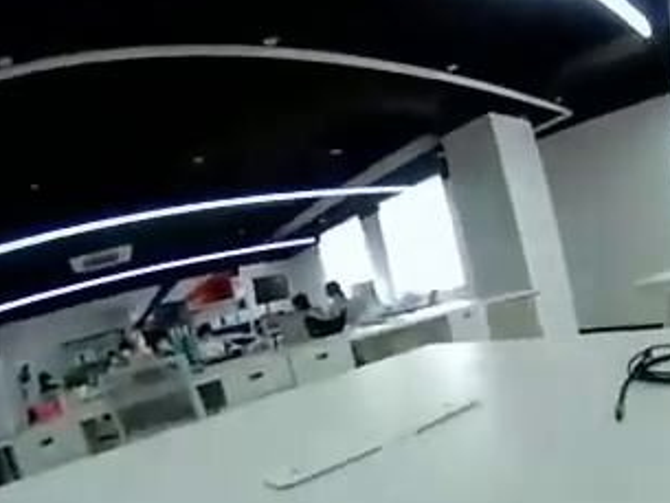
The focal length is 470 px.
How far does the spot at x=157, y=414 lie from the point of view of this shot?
1.920 m
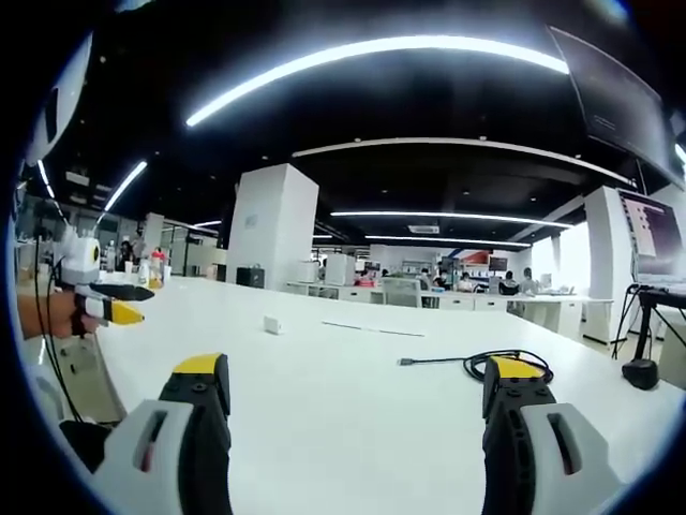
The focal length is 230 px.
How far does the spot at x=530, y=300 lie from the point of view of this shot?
2.123 m
